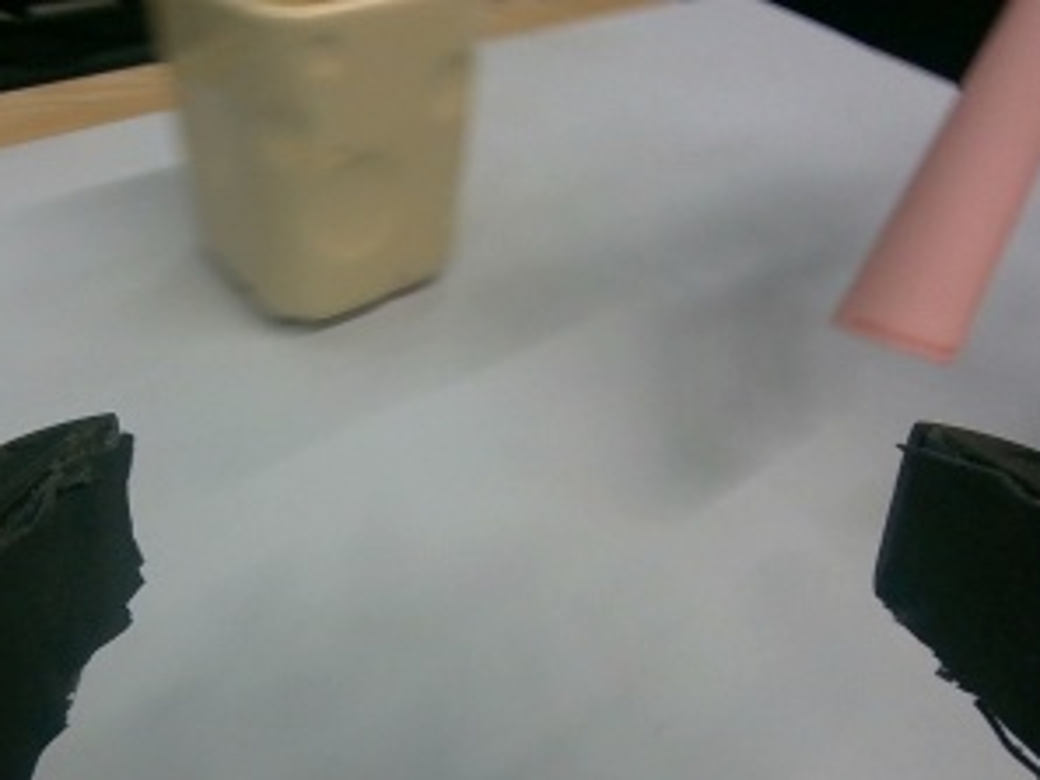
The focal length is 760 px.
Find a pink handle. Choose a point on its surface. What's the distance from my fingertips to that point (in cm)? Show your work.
Where the fingertips would meet: at (499, 471), depth ≈ 11.4 cm
Pink handle: at (912, 306), depth ≈ 17.6 cm
Ahead = object depth - fingertip depth = 17.6 - 11.4 = 6.2 cm
Right of the fingertips ≈ 10.2 cm
Down from the fingertips ≈ -3.4 cm
Straight-line distance = √(ahead² + right² + down²) = √(6.2² + 10.2² + (-3.4)²) = 12.4 cm
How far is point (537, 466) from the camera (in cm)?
24.3
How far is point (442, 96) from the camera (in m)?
0.237
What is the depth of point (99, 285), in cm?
28.6
